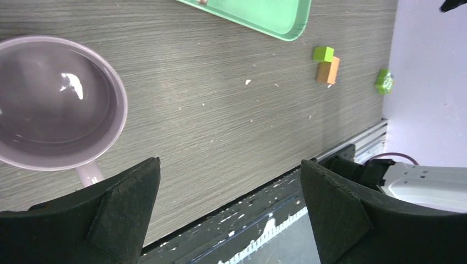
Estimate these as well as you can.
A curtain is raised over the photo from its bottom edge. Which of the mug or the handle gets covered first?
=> the handle
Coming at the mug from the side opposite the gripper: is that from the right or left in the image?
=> left
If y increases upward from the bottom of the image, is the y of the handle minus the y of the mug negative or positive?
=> negative
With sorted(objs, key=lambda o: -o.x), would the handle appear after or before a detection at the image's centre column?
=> after
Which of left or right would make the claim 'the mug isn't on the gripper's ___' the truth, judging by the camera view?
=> right
